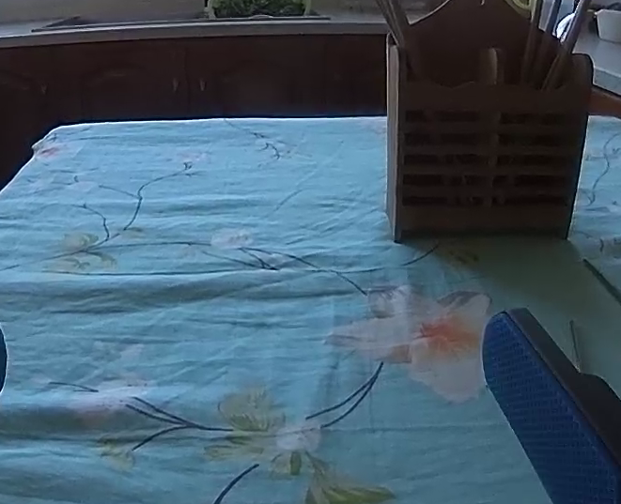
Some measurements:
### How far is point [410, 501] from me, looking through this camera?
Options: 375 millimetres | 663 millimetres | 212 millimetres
212 millimetres

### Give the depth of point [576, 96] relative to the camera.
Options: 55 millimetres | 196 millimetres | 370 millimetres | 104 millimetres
370 millimetres

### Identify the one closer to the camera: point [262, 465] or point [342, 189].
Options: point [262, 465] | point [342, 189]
point [262, 465]

